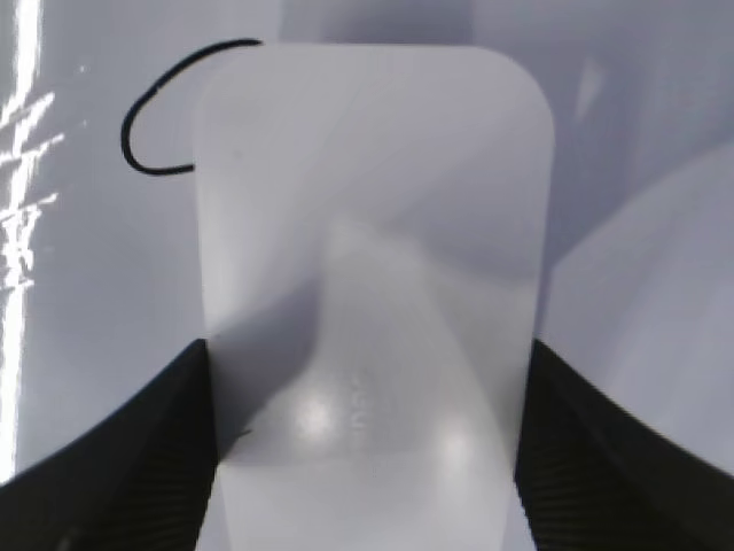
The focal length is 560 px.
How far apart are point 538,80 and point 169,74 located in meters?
0.09

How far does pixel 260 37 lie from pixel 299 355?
0.250 ft

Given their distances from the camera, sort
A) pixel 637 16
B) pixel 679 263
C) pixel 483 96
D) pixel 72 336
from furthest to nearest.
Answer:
pixel 72 336, pixel 679 263, pixel 637 16, pixel 483 96

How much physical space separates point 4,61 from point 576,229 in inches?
5.84

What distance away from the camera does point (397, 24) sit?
129 mm

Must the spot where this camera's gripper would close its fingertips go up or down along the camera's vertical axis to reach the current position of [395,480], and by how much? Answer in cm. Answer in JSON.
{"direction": "down", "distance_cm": 1.9}

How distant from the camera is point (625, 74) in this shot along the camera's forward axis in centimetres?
12.9

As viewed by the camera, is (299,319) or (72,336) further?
(72,336)

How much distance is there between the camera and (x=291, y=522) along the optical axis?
0.378 feet

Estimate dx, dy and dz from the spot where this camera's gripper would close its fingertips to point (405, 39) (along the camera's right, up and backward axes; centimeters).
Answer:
(0.9, 7.5, -0.9)

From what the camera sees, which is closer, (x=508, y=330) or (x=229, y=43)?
(x=508, y=330)

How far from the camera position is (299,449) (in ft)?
0.36

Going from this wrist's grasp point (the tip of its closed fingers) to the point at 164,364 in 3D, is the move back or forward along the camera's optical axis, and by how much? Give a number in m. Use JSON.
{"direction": "forward", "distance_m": 0.049}

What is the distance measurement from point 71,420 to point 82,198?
7.7 centimetres

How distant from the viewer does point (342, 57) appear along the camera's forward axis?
0.09m

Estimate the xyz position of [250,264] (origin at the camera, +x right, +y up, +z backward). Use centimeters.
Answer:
(-2.1, -0.2, -9.8)

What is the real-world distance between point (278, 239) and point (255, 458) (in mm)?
45

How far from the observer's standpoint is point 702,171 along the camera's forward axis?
0.14 metres

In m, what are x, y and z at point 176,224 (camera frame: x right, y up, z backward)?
(-0.052, 0.008, -0.152)

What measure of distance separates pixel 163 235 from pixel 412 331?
0.279 ft

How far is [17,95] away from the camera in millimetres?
142

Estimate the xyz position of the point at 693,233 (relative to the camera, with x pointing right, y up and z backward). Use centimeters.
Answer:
(8.1, 0.5, -14.3)

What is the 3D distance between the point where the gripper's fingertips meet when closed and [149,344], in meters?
0.08

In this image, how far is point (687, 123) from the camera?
13.3 centimetres

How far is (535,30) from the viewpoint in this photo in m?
0.13

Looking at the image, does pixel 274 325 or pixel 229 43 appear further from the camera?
pixel 229 43

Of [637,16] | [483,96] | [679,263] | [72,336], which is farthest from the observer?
[72,336]
